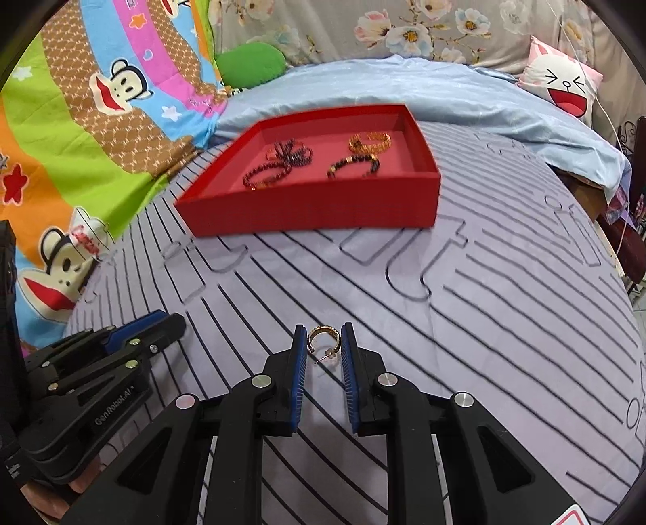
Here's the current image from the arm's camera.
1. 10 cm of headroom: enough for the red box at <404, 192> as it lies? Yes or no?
Yes.
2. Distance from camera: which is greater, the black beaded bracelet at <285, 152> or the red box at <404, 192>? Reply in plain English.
The black beaded bracelet, by depth.
